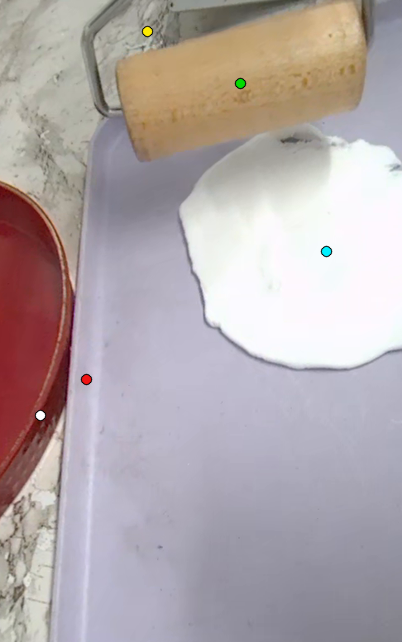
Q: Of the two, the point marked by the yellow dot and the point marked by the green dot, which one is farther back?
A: the point marked by the yellow dot
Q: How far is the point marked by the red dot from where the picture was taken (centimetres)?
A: 27.3 cm
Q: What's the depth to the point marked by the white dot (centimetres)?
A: 24.7 cm
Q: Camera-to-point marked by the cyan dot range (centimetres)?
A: 27.9 cm
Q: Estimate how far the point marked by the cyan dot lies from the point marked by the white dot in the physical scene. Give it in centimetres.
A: 14.3 cm
